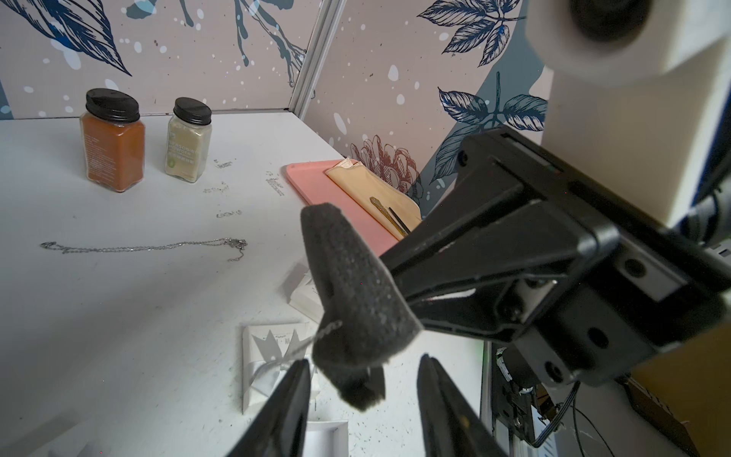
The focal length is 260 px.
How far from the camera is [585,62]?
0.062 metres

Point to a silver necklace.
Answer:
(146, 246)

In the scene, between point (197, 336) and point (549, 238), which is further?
point (197, 336)

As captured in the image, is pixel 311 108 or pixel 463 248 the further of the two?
pixel 311 108

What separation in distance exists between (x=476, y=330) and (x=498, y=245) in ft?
0.141

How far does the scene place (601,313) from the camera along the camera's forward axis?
8.9 centimetres

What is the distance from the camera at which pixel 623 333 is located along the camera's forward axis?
0.085 meters

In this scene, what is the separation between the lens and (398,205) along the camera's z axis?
2.163 ft

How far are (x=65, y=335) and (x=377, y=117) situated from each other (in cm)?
69.0

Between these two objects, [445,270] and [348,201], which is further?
[348,201]

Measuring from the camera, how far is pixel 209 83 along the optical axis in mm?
551

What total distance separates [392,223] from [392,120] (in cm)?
28.8

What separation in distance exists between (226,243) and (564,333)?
37.2 cm

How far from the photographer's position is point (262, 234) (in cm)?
39.9

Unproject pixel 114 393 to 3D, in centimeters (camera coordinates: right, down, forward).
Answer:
(-20.5, 13.1, 21.0)

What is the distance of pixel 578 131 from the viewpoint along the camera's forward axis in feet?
0.307

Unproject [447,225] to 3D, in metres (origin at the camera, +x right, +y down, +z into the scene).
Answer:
(0.032, 0.001, 0.099)

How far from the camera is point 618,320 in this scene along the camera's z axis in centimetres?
8.5
